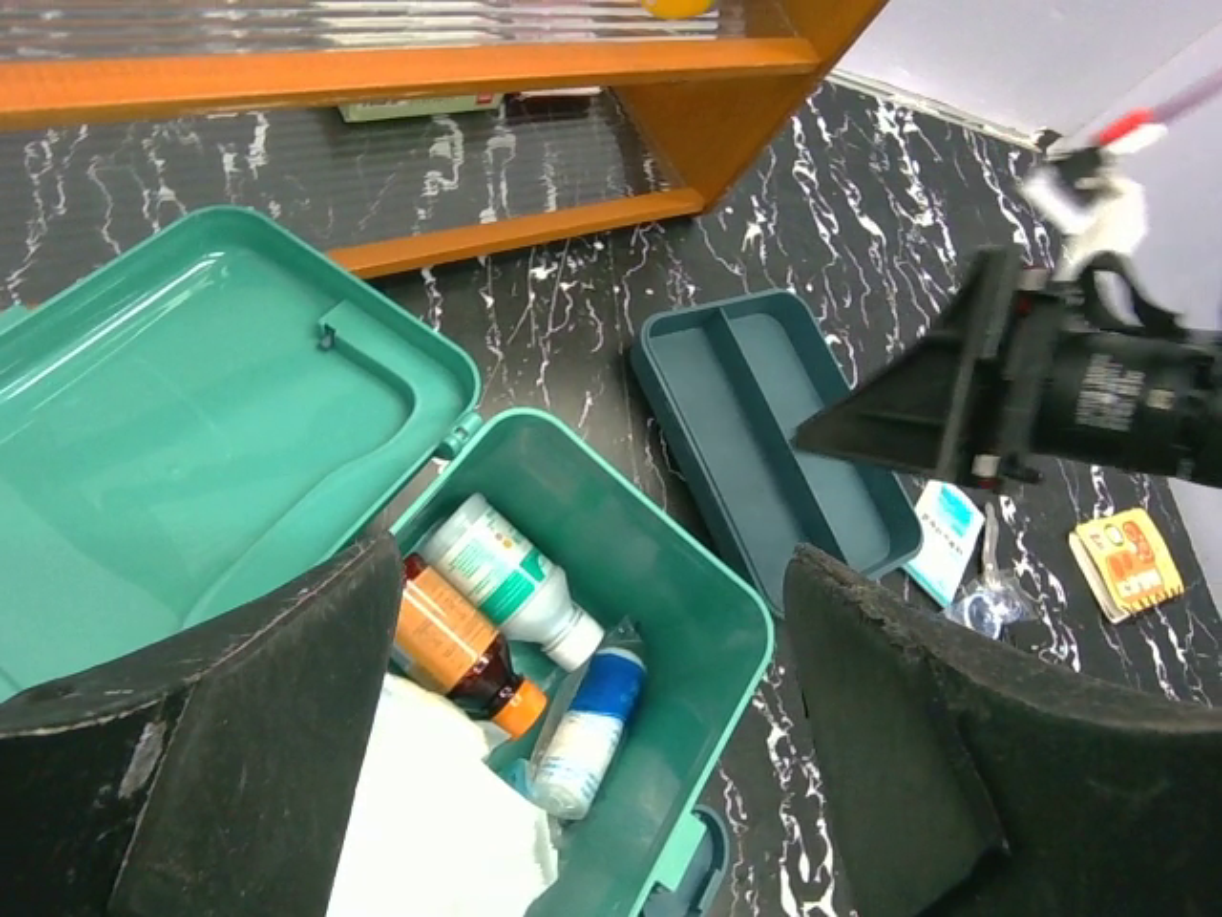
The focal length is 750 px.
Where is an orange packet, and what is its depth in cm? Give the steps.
Location: (1119, 560)
Edge pixels: (1102, 516), (1148, 608)
Size in pixels = sqrt((1148 - 1102)^2 + (608 - 516)^2) = 103 px
Real size ≈ 8.3 cm
Distance from the camera = focal length * real size / size in pixels = 750 * 8.3 / 103 = 60.4 cm
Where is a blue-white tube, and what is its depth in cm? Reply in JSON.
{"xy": [581, 715], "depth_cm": 35.8}
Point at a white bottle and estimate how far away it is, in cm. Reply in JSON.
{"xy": [503, 575], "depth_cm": 36.5}
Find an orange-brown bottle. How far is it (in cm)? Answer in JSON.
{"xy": [447, 640], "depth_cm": 34.3}
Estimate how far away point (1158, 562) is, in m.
0.649
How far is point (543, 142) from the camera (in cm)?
54.2
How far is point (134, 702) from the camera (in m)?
0.071
